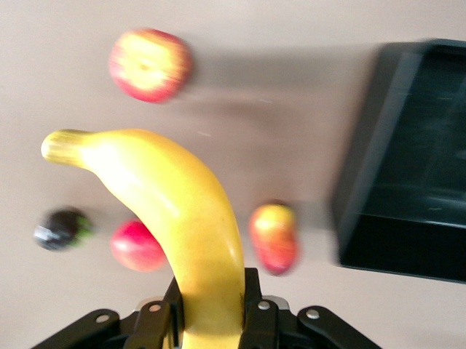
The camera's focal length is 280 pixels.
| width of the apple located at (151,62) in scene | 4 inches |
